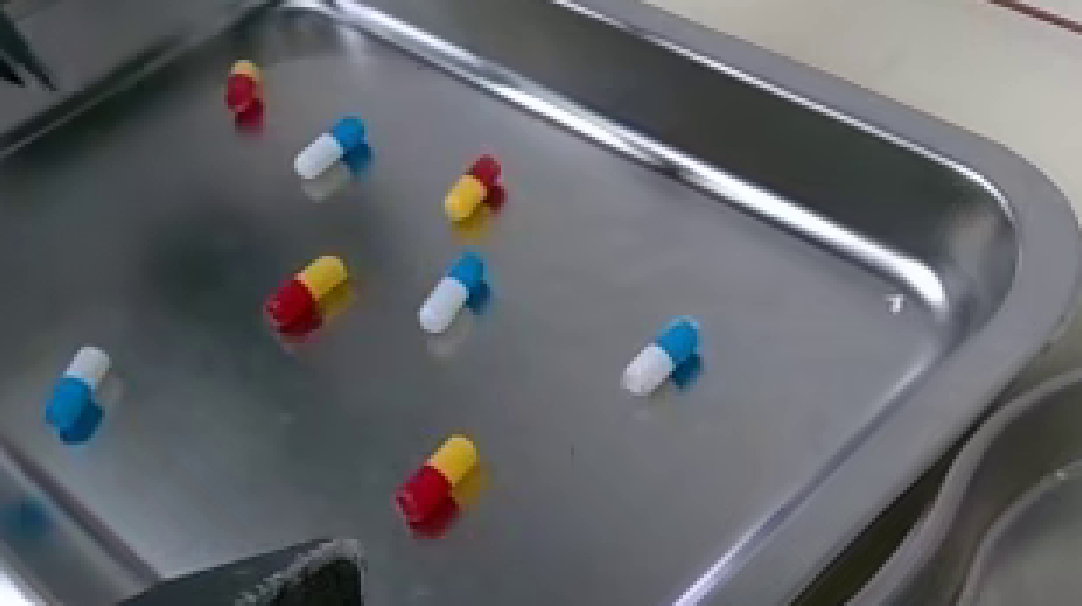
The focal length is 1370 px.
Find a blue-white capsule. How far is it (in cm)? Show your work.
Location: (677, 345)
Edges: (630, 392), (694, 327)
Size in pixels = √((694 − 630)² + (392 − 327)²) = 91 px
Physical size ≈ 2.0 cm
Distance from the camera = focal length × physical size / size in pixels = 1370 × 2.0 / 91 = 30.1 cm
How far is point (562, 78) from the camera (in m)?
0.363
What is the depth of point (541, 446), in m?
0.284
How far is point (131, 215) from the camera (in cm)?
35.5
